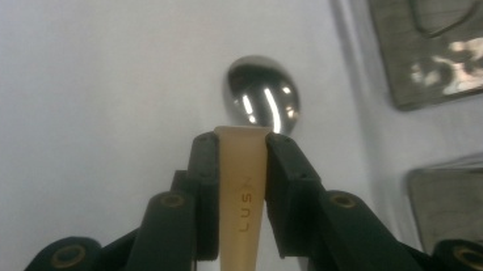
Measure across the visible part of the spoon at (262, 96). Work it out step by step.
Real span ≈ 4.3 cm
Endpoints: (228, 89), (300, 104)
Apparent span = sqrt((300 - 228)^2 + (104 - 89)^2) = 74 px
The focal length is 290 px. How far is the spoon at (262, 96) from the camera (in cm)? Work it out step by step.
Distance = focal length * real span / apparent span = 290 * 4.3 / 74 = 16.9 cm
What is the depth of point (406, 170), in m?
0.174
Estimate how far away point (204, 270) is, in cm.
14.2
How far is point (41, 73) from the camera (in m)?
0.145
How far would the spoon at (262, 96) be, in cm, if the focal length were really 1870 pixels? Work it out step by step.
Distance = focal length * real span / apparent span = 1870 * 4.3 / 74 = 108.7 cm
